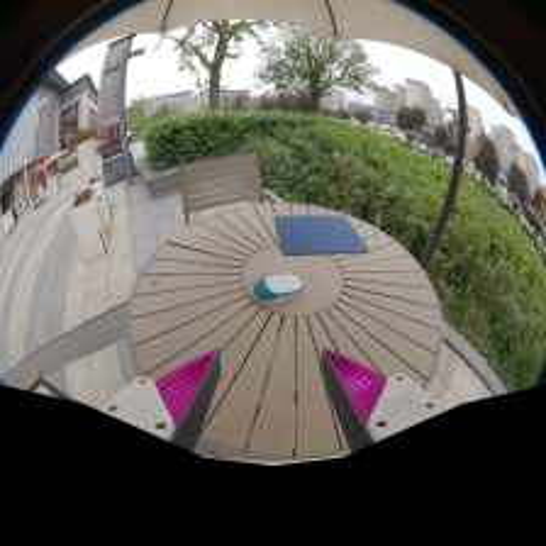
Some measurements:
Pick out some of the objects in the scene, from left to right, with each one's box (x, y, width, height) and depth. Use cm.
white planter: [88, 178, 22, 49], 203.1 cm
wooden chair: [178, 154, 88, 70], 106.5 cm
white and teal mouse: [254, 273, 48, 29], 42.4 cm
blue mouse pad: [275, 217, 93, 39], 61.4 cm

